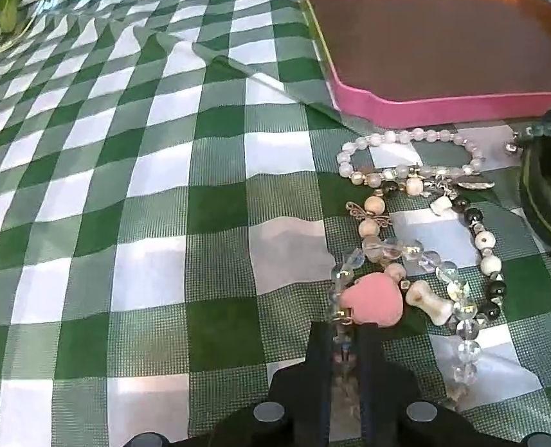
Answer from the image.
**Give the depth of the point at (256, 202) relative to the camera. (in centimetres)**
About 16.8 centimetres.

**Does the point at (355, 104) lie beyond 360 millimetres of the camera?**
no

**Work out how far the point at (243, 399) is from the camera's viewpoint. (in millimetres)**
I'd say 118 millimetres.

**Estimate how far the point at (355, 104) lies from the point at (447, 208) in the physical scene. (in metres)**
Best guess: 0.073 metres.

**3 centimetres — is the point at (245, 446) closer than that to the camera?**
no

